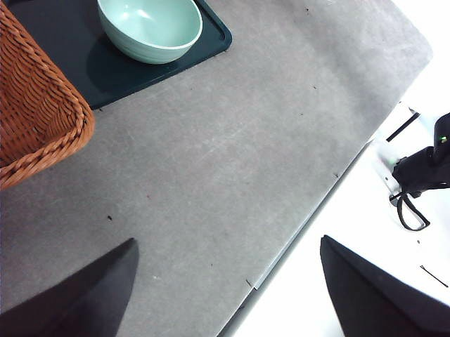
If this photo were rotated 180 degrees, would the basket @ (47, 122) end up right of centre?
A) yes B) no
A) yes
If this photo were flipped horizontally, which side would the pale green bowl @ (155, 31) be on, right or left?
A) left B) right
B) right
